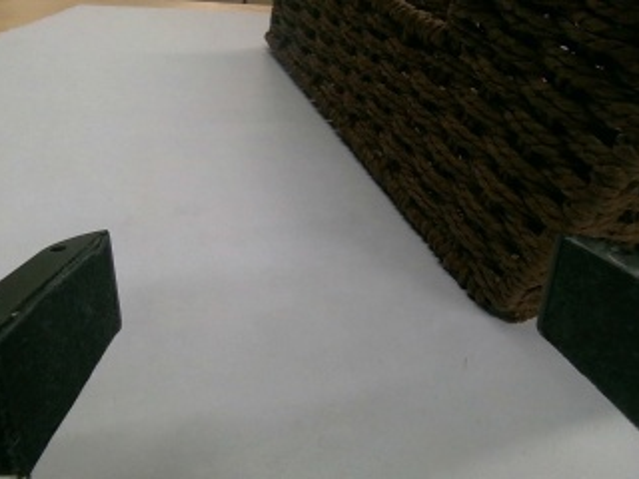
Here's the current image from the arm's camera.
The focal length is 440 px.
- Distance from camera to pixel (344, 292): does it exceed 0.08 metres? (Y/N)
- Y
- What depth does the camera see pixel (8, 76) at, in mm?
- about 273 millimetres
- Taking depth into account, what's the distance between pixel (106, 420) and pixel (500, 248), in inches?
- about 6 inches
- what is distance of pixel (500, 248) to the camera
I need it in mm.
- about 176 millimetres
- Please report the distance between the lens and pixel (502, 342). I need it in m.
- about 0.18 metres
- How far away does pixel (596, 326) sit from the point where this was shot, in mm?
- about 83 millimetres
